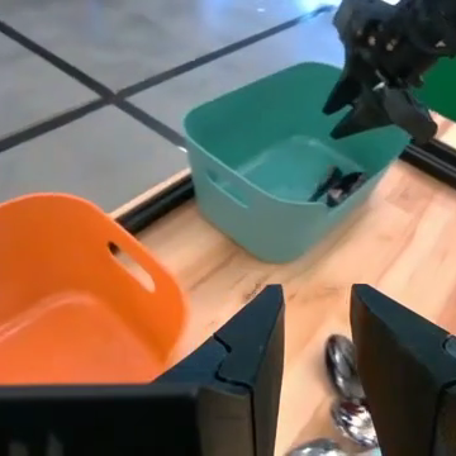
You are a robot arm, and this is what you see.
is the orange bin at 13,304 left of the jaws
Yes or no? yes
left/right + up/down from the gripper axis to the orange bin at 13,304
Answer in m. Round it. left by 0.25 meters, down by 0.13 meters
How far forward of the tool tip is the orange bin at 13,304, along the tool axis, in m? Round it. 0.22 meters
